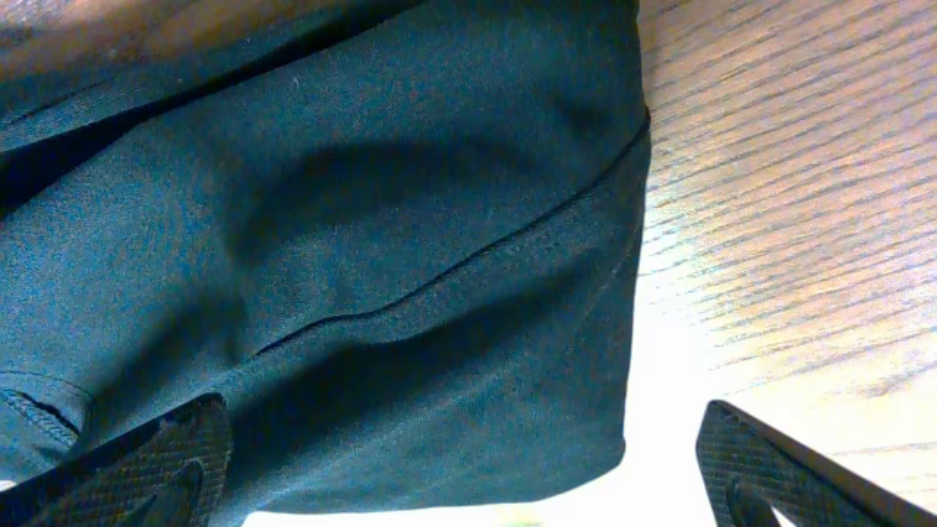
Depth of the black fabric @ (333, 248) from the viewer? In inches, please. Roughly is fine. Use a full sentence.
The black fabric @ (333, 248) lies at roughly 4 in from the camera.

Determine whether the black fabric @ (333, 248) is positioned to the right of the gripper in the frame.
No

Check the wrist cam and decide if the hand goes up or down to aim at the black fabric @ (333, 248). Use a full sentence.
In image space, the end effector points at the black fabric @ (333, 248) after moving up.

